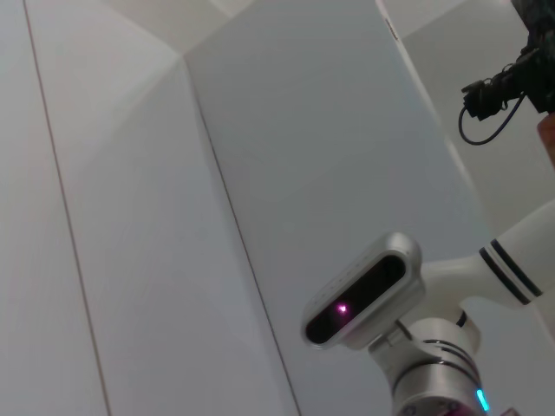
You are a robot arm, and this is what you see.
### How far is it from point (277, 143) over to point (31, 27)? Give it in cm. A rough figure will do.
42 cm

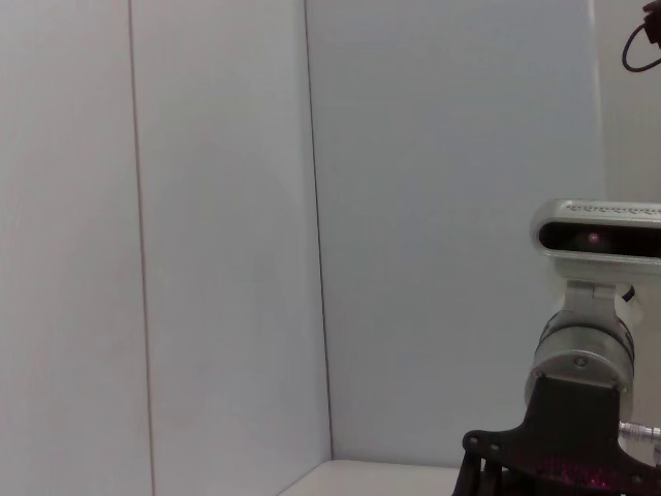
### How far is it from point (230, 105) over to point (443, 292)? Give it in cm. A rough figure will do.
36 cm

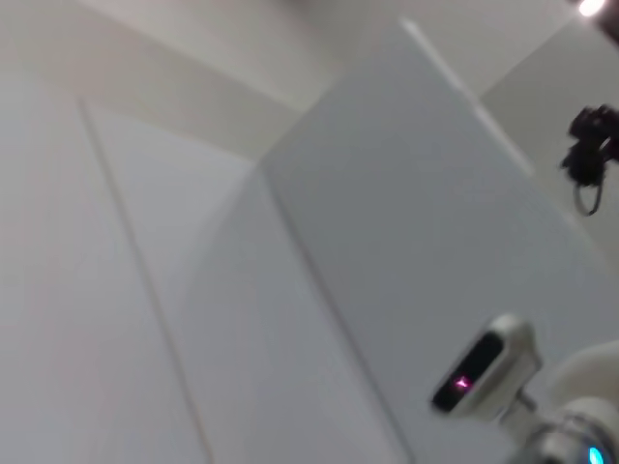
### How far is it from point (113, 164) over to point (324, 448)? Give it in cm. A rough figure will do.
46 cm

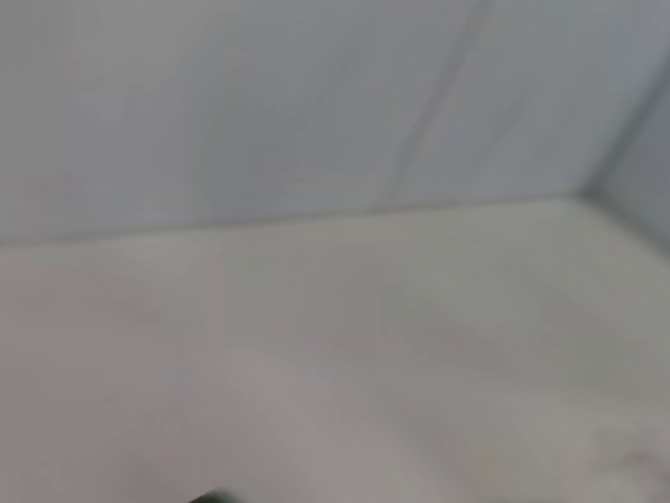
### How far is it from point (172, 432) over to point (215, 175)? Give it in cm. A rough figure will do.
17 cm

